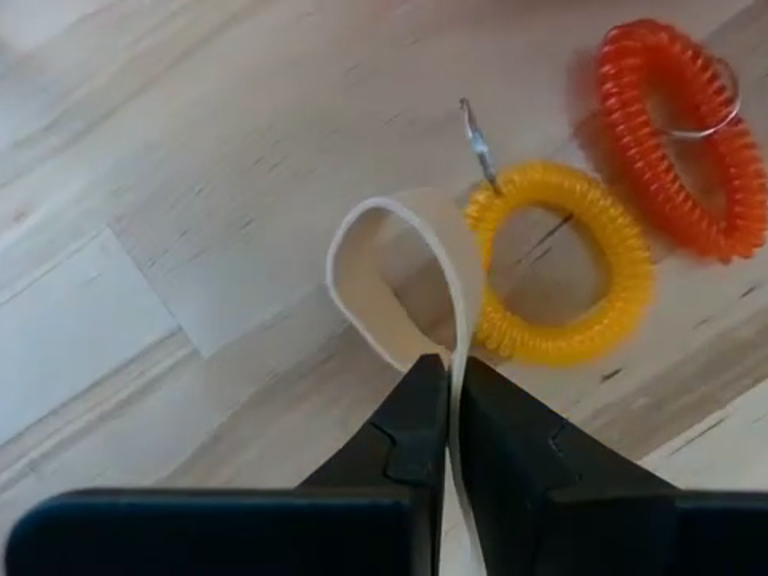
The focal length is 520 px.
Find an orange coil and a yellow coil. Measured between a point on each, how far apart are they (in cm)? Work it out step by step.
Orange coil: pixel (652, 58), depth ≈ 12.2 cm
Yellow coil: pixel (544, 184), depth ≈ 12.9 cm
Difference in the image plane ≈ 3.7 cm
Depth difference = 12.9 − 12.2 = 0.7 cm
Straight-line distance = √(difference in the image plane² + depth difference²) = √(3.7² + 0.7²) = 3.8 cm
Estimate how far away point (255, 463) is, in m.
0.14
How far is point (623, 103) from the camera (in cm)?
12.2
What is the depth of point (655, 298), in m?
0.14
